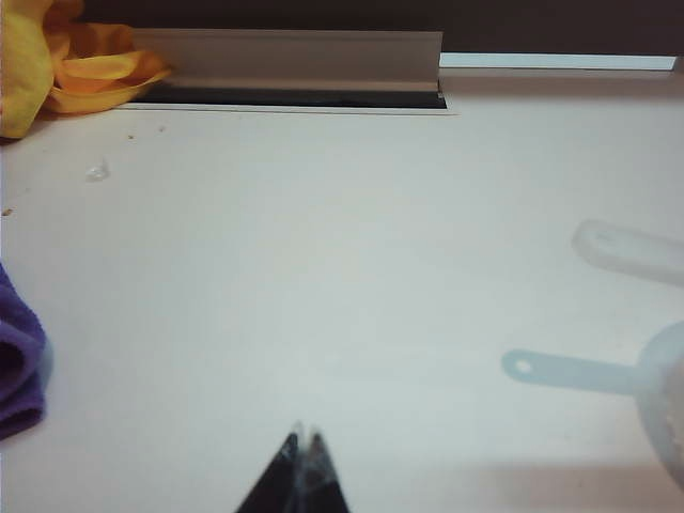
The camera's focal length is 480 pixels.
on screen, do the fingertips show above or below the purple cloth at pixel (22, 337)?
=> Below.
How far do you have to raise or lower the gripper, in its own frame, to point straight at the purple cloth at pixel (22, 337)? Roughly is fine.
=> Down: 69 millimeters.
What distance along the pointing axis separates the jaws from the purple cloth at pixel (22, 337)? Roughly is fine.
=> Roughly 122 millimeters.
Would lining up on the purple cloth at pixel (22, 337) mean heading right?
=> No.
